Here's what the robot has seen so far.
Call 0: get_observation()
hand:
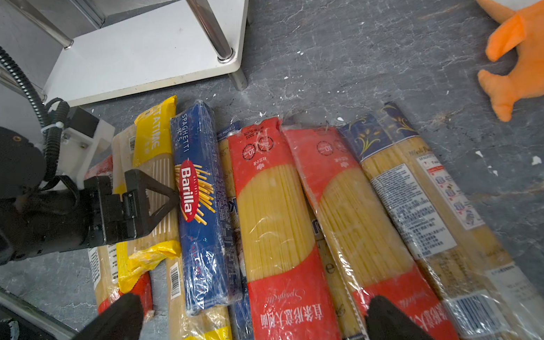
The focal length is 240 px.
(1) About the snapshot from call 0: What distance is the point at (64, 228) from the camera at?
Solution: The point at (64, 228) sits about 20.2cm away.
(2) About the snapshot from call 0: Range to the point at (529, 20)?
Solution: Looks like 29.0cm.
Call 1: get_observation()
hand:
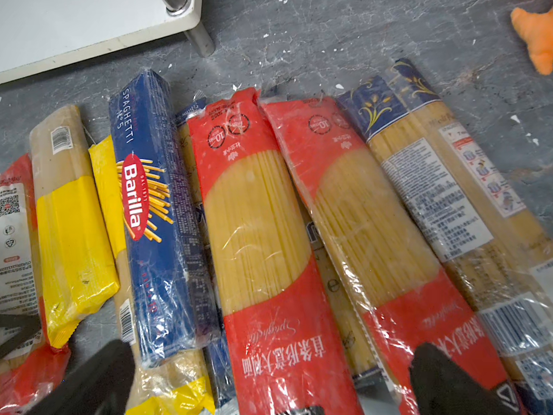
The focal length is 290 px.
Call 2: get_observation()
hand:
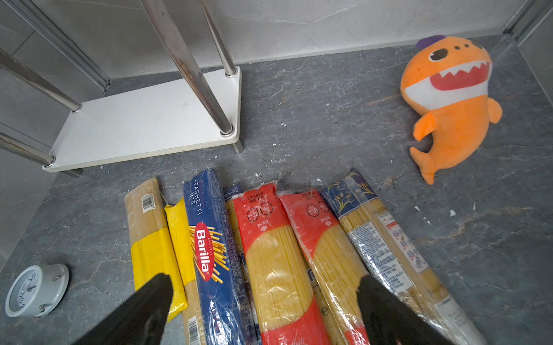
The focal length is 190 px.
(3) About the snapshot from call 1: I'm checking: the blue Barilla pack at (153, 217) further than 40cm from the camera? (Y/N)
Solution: N
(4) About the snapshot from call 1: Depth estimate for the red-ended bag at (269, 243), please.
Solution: Its depth is about 22.5cm.
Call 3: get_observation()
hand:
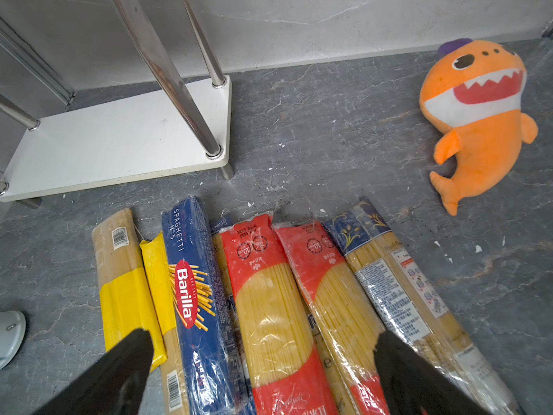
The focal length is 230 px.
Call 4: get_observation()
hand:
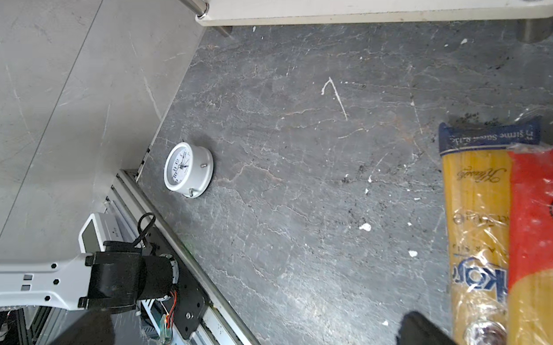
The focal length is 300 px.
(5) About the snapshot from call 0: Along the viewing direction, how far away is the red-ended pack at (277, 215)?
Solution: Its depth is about 26.2cm.
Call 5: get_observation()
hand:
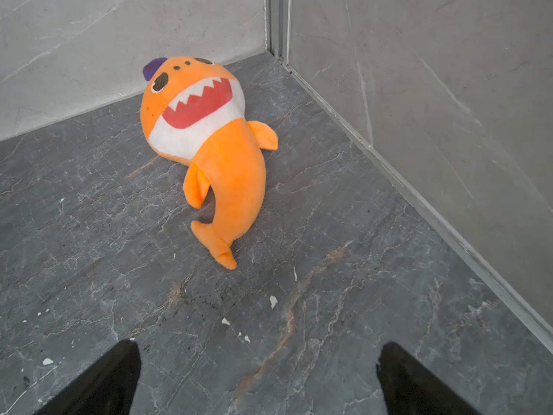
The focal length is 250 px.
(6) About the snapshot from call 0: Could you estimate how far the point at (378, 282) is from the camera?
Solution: About 22.6cm from the camera.
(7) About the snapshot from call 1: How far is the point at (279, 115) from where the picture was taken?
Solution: Approximately 25.8cm.
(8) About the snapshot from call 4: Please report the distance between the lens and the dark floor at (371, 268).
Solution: Roughly 33.8cm from the viewpoint.
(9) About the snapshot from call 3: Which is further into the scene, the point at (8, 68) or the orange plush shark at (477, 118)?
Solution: I'd go with the point at (8, 68).
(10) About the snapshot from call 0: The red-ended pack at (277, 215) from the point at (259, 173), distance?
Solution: Estimated: 5.5cm.
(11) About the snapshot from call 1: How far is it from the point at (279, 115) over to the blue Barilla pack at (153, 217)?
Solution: It's about 13.9cm.
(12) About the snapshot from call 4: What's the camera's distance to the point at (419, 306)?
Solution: I'd estimate 30.7cm.
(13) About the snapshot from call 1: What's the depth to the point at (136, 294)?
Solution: It's about 24.1cm away.
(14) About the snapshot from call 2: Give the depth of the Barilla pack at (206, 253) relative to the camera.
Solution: Roughly 29.2cm from the viewpoint.
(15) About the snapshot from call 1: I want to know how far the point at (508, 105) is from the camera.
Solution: 26.1cm, roughly.
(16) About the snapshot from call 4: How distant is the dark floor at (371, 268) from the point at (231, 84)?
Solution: Roughly 36.9cm in a straight line.
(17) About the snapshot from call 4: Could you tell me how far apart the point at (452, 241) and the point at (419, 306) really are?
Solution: Around 7.0cm.
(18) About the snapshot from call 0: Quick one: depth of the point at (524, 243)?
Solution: It's about 25.4cm away.
